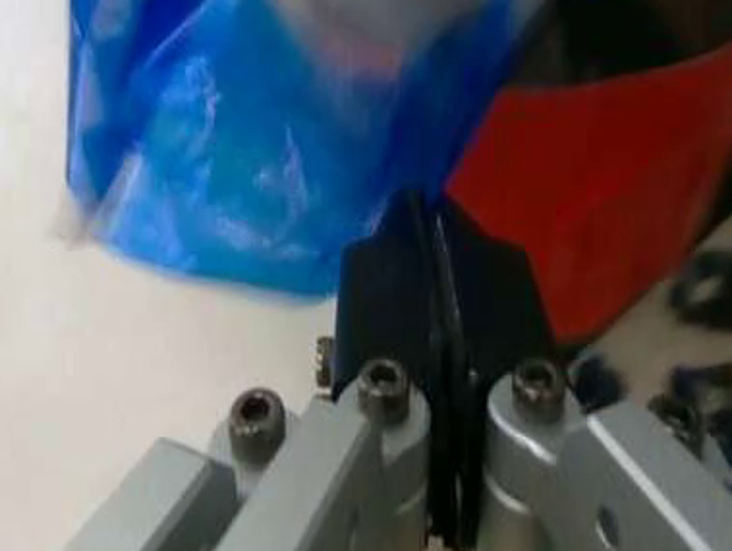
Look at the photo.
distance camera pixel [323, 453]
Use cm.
7.7 centimetres
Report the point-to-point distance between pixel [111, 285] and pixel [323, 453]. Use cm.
43.0 centimetres
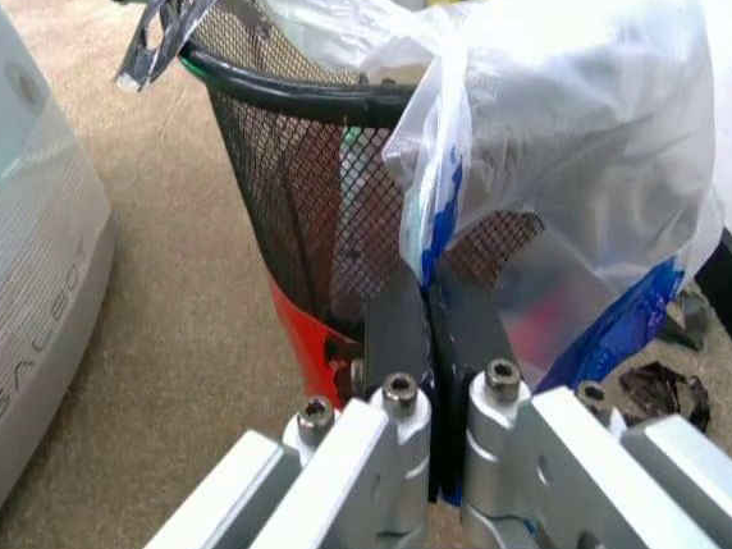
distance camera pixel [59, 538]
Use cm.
31.9 centimetres
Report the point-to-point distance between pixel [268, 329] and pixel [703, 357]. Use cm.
39.8 centimetres
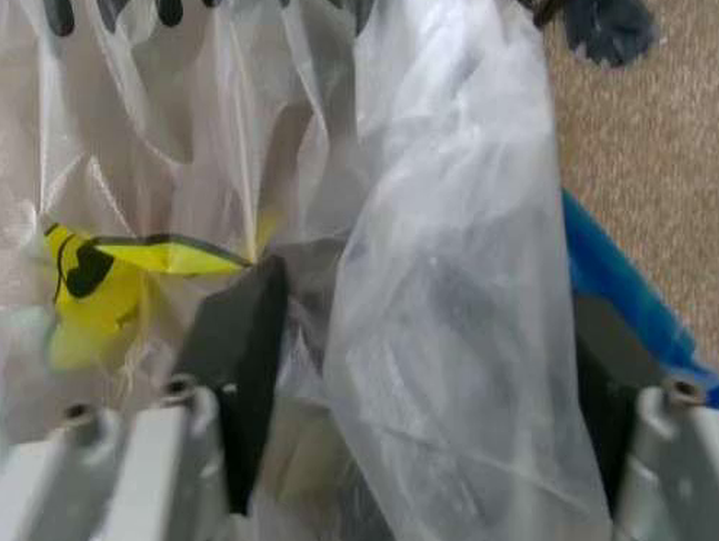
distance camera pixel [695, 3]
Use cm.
31.5 centimetres
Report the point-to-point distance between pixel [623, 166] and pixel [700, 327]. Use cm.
8.6 centimetres
